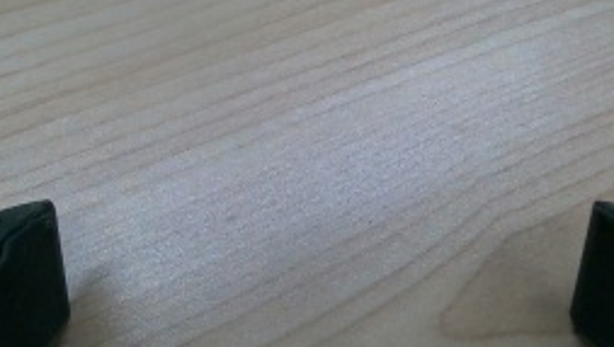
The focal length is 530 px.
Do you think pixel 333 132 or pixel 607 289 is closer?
pixel 607 289

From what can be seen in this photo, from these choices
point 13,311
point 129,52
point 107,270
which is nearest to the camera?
point 13,311

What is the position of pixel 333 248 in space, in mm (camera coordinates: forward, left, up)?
(103, -5, -15)

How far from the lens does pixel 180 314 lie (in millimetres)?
95

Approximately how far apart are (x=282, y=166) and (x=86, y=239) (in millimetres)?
42

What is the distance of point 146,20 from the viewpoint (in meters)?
0.13

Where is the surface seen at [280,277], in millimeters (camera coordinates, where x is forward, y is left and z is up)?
(100, 5, -20)

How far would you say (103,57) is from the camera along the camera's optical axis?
0.12m

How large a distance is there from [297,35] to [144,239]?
0.06 m

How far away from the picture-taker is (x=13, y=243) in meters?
0.07

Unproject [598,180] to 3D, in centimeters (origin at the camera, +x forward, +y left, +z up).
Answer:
(11.5, -6.1, -0.2)

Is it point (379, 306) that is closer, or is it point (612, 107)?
point (379, 306)

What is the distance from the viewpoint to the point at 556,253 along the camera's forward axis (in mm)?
106

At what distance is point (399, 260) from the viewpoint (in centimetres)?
10.3

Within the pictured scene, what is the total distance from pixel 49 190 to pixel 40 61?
0.04m

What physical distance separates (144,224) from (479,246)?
66 mm

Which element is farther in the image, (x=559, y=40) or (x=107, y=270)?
(x=559, y=40)

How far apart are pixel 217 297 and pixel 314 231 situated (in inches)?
0.90

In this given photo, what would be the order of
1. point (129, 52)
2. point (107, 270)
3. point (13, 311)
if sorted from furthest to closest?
point (129, 52) > point (107, 270) > point (13, 311)

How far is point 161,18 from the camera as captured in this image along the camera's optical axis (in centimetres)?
12.8

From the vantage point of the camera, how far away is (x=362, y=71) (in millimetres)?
124

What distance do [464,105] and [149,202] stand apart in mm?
72

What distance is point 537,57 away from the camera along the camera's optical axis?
13.0 centimetres
